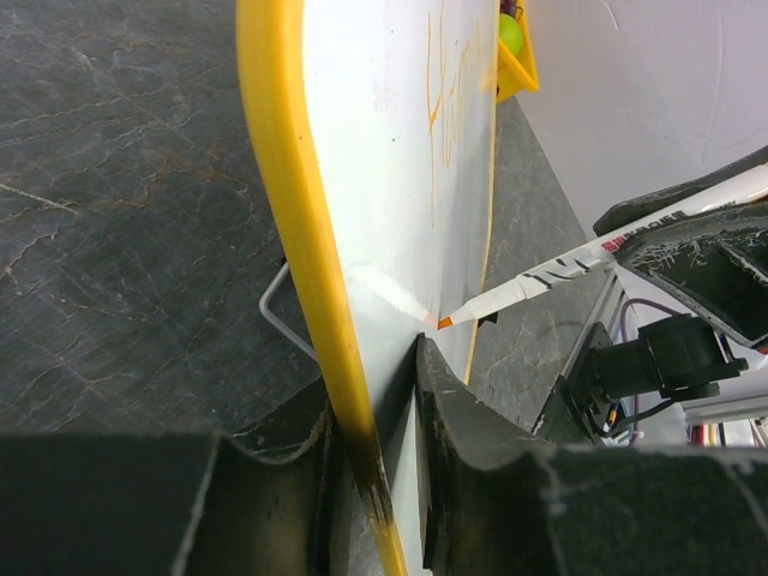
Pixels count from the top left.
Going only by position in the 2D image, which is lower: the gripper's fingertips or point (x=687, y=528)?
point (x=687, y=528)
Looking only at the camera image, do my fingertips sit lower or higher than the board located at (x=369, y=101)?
lower
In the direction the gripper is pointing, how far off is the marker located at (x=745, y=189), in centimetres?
approx. 5.1 centimetres
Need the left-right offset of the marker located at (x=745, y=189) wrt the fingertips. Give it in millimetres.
right: 128 millimetres
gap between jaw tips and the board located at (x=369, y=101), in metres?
approx. 0.083 metres
